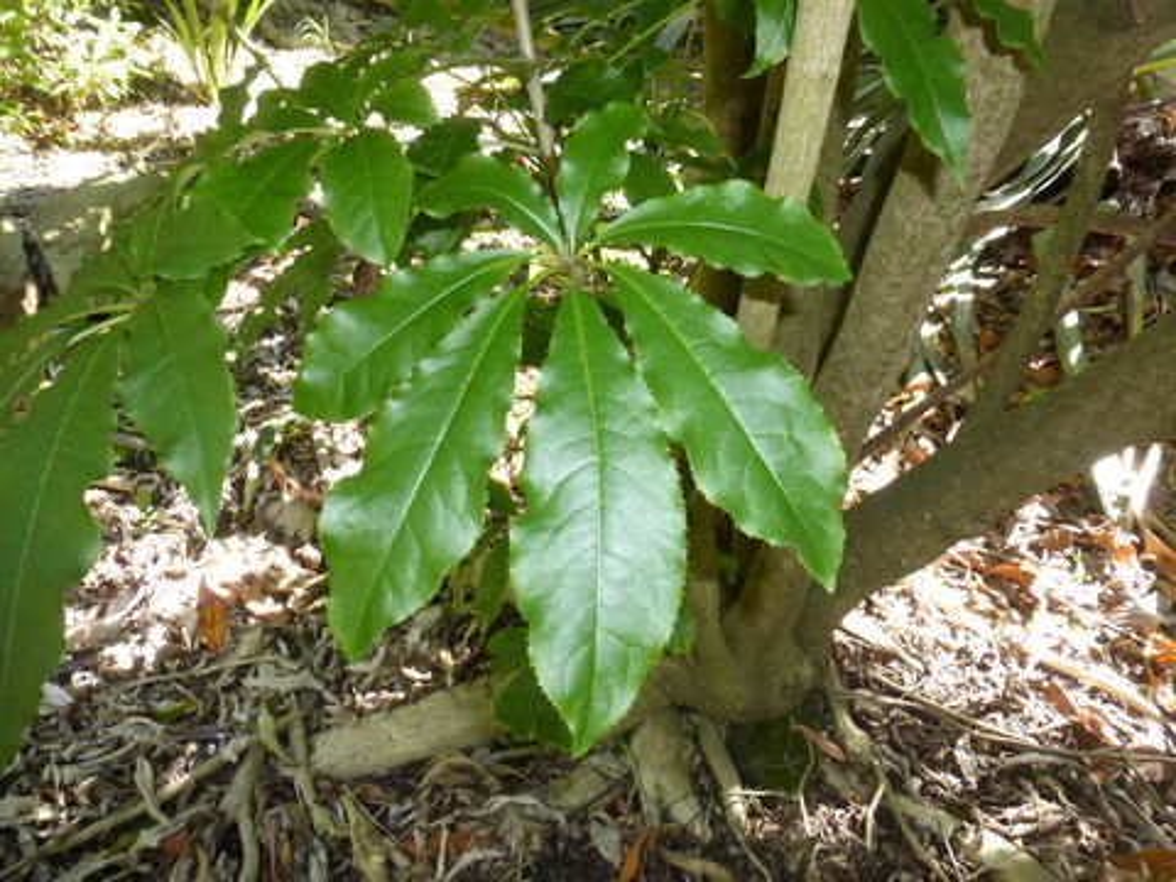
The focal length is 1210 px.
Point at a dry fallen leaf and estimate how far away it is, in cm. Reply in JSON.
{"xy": [211, 618], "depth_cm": 134.7}
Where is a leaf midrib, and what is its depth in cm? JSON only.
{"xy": [731, 412], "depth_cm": 64.3}
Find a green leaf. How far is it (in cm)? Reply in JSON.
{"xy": [594, 525], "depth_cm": 62.2}
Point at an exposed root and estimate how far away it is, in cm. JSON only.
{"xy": [407, 733], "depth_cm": 122.3}
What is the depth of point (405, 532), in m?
0.63
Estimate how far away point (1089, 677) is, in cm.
129.7
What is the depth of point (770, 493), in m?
0.64
